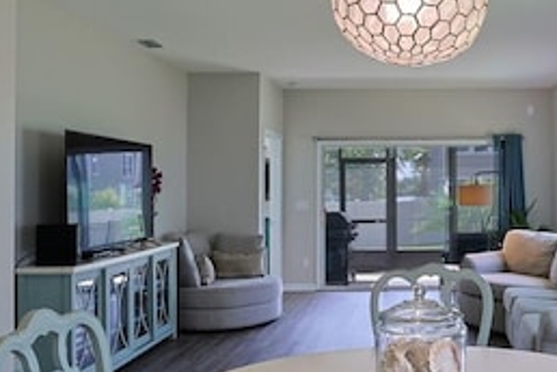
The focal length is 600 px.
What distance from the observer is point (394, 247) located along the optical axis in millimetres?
8368

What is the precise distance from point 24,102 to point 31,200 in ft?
2.13

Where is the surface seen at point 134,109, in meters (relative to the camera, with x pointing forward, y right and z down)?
(5.88, -1.23, -0.70)

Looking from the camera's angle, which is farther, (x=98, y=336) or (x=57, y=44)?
(x=57, y=44)

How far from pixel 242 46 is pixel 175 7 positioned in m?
1.16

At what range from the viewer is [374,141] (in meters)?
7.73

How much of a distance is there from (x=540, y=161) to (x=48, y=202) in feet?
18.5

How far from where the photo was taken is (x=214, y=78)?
6993mm

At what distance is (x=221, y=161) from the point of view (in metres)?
6.98

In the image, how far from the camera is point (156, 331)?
5261 millimetres

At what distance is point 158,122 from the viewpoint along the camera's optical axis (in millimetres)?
6385

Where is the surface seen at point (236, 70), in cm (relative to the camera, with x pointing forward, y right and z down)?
(675, -39, -125)

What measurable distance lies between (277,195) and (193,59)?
2183mm

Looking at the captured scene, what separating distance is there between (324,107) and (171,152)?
2200 millimetres

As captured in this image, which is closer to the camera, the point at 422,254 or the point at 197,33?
the point at 197,33

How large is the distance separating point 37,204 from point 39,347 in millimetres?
1181

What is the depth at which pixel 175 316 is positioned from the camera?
5.66 m

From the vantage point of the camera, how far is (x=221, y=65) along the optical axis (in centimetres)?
655

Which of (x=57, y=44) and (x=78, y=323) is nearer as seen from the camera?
(x=78, y=323)

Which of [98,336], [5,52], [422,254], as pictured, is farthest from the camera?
[422,254]

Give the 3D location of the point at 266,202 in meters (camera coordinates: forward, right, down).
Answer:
(7.34, -0.08, 0.19)

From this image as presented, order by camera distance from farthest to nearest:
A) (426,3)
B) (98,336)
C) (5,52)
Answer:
(5,52), (98,336), (426,3)

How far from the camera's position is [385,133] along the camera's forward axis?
770cm
